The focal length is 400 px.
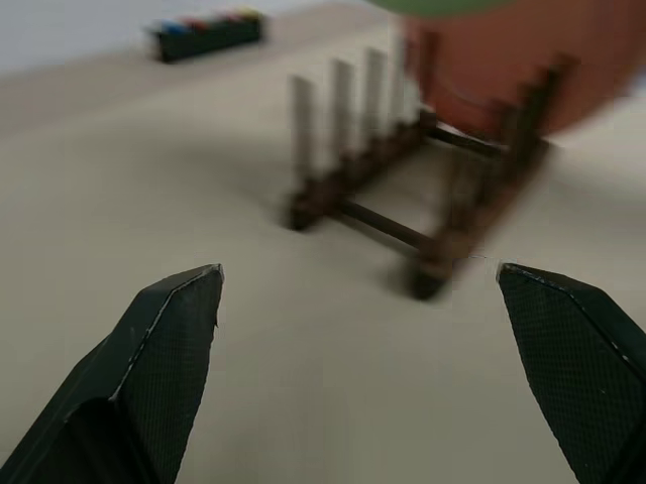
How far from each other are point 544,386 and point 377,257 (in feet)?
0.55

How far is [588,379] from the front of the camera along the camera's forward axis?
6.8cm

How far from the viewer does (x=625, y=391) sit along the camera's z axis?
0.198 feet

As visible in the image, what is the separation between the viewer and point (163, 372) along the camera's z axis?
6.8 centimetres

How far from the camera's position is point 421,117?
0.36m

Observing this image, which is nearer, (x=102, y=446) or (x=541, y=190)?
(x=102, y=446)

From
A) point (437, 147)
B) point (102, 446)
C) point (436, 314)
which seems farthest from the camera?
point (437, 147)

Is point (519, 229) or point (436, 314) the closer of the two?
point (436, 314)

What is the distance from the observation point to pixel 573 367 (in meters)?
0.07

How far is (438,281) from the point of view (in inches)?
8.49

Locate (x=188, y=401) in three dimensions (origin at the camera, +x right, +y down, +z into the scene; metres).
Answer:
(-0.027, 0.031, 0.078)

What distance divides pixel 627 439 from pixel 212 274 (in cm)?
8.4

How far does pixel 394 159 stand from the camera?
336mm

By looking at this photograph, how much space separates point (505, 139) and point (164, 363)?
0.25 metres

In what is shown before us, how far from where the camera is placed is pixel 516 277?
9.4 centimetres

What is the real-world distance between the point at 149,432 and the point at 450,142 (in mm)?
354

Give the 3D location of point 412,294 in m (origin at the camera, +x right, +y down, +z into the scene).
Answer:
(0.050, 0.029, 0.225)

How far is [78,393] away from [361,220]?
8.70 inches

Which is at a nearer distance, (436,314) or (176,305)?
(176,305)

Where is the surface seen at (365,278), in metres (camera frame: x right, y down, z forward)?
(0.025, 0.021, 0.235)

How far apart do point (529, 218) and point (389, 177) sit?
0.11 meters

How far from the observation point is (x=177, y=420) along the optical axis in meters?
0.07

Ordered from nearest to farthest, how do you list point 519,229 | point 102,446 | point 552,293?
point 102,446 → point 552,293 → point 519,229
